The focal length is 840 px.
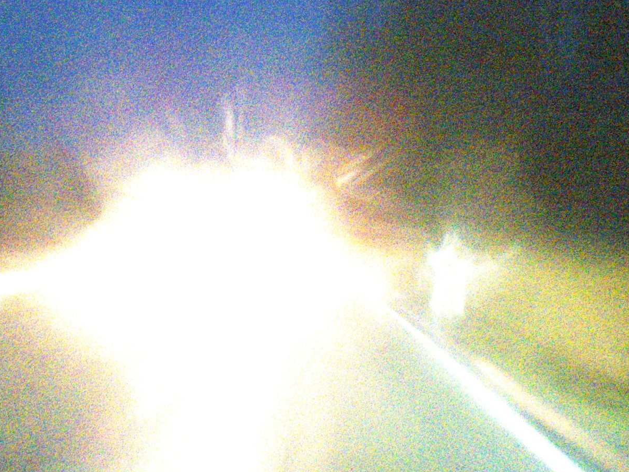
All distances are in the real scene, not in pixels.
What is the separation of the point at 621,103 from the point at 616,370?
9535 mm

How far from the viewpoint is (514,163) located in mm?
26606

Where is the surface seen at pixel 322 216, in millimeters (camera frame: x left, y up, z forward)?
(-245, 528, 23670)

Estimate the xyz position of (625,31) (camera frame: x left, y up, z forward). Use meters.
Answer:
(-6.09, 3.82, 16.33)

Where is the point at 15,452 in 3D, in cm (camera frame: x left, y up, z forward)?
(209, -145, 599)

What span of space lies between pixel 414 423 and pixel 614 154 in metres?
12.3

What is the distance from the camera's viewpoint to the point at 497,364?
9.88 metres

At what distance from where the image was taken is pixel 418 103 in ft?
118

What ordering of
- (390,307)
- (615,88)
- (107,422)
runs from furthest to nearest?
(390,307), (615,88), (107,422)

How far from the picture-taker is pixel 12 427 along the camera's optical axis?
6.86 metres

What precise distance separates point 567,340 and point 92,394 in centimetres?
648

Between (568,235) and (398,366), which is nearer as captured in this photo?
(398,366)

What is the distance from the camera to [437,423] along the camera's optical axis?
7085 mm

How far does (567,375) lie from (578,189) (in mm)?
16992

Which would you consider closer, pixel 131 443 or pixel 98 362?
pixel 131 443

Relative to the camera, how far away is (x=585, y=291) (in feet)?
45.4

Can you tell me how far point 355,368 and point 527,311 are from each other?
226 inches

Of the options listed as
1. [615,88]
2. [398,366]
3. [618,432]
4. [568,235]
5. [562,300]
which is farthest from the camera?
[568,235]

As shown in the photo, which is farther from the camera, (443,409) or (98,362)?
(98,362)

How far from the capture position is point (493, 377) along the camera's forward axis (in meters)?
8.88

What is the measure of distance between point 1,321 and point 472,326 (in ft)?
28.3

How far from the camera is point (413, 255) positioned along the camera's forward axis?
122 feet

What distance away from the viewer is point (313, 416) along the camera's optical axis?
723 centimetres
